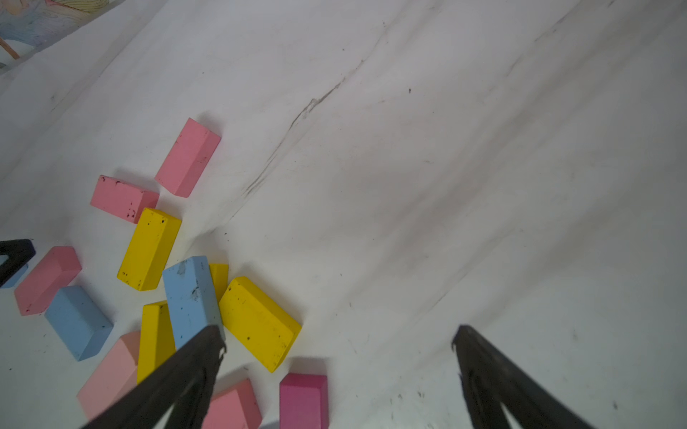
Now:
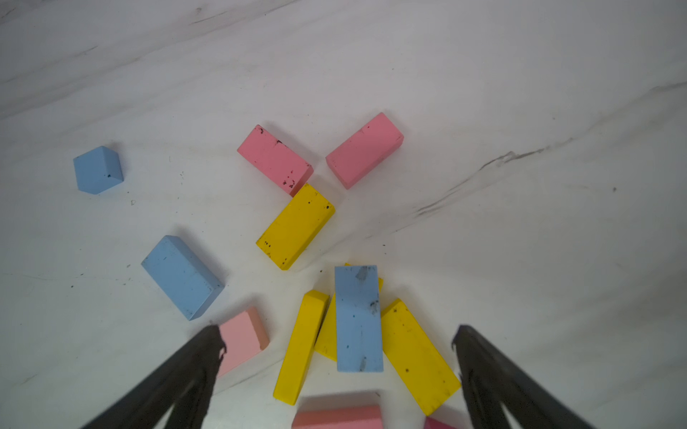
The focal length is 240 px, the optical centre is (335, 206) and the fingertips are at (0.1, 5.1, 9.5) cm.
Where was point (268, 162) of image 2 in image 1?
[113, 203]
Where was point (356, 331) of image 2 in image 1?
[186, 321]
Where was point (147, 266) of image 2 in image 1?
[49, 317]
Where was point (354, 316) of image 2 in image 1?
[181, 308]
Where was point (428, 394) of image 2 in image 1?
[269, 353]
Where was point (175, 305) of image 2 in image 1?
[68, 353]
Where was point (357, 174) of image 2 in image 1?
[183, 182]
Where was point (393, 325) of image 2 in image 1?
[230, 302]
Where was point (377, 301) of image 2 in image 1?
[197, 288]
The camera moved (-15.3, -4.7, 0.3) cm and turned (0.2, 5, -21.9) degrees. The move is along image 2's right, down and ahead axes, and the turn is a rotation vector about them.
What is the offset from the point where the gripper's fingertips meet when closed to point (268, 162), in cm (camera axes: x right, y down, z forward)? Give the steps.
In image 1: (113, 203)
Lens distortion: small
Without the rotation = (113, 203) rotated by (-0.2, -5, 21.9) degrees = (90, 109)
Disparity in x = 90 - 268 = -178 px
Pixels from centre = 90 - 335 = -245 px
Depth = (focal length · move right - pixels from centre · move ahead) / disparity = (240 · (-15.3) - (-245) · 0.3) / (-178) = (-3672 - (-73.5)) / (-178) = -3598.5 / (-178) = 20.2 cm
Right of the camera ≈ -5.6 cm
Down from the camera ≈ -3.4 cm
From the fingertips = (right, down, depth) - fingertips = (-5.6, -3.4, 20.2) - (0.1, 5.1, 9.5) = (-5.7, -8.5, 10.7) cm
Between the fingers? no
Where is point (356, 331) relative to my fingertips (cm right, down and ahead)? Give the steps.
In image 1: (186, 321)
Lens distortion: small
Without the rotation = (186, 321) rotated by (-0.2, -5, 21.9) degrees = (120, 257)
Disparity in x = 120 - 356 = -236 px
Pixels from centre = 120 - 335 = -215 px
Depth = (focal length · move right - pixels from centre · move ahead) / disparity = (240 · (-15.3) - (-215) · 0.3) / (-236) = (-3672 - (-64.5)) / (-236) = -3607.5 / (-236) = 15.3 cm
Right of the camera ≈ 1.4 cm
Down from the camera ≈ 7.5 cm
From the fingertips = (right, down, depth) - fingertips = (1.4, 7.5, 15.3) - (0.1, 5.1, 9.5) = (1.3, 2.4, 5.8) cm
Between the fingers? no
